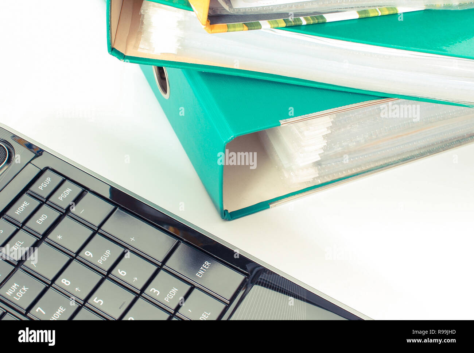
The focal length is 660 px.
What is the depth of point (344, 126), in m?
0.355
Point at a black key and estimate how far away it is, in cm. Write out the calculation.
Pixel: (205, 271)
Opposite edges: (173, 254), (238, 287)
Apparent size = √((238 − 173)² + (287 − 254)²) = 73 px
True size ≈ 3.4 cm
Distance from the camera = focal length × true size / apparent size = 660 × 3.4 / 73 = 30.7 cm
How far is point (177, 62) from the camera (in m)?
0.325
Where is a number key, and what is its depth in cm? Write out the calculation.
Pixel: (145, 311)
Opposite edges: (128, 310), (169, 314)
Apparent size = √((169 − 128)² + (314 − 310)²) = 41 px
True size ≈ 1.9 cm
Distance from the camera = focal length × true size / apparent size = 660 × 1.9 / 41 = 30.6 cm
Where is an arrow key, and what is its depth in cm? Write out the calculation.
Pixel: (77, 280)
Opposite edges: (57, 279), (98, 280)
Apparent size = √((98 − 57)² + (280 − 279)²) = 41 px
True size ≈ 1.9 cm
Distance from the camera = focal length × true size / apparent size = 660 × 1.9 / 41 = 30.6 cm
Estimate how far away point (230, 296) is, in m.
0.304
